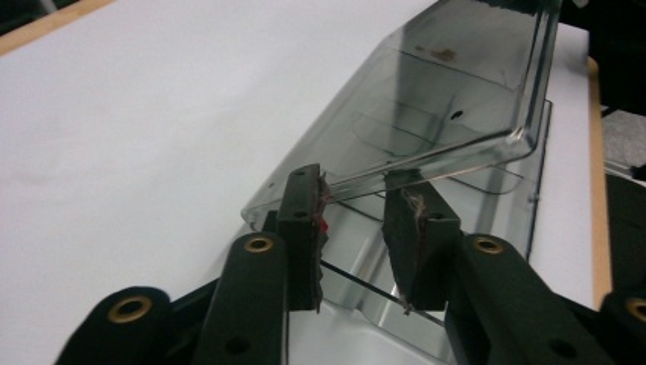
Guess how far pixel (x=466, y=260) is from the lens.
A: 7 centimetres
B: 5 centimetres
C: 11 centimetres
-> A
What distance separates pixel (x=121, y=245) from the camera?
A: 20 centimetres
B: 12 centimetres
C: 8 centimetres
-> A
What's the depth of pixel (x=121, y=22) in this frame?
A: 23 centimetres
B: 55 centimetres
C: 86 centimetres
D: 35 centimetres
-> D
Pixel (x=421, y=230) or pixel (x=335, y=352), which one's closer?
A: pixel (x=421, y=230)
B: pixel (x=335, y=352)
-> A
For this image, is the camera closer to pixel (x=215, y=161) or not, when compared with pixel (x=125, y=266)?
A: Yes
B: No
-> B
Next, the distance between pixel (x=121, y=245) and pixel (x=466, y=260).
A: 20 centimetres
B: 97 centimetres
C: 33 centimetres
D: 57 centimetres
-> A
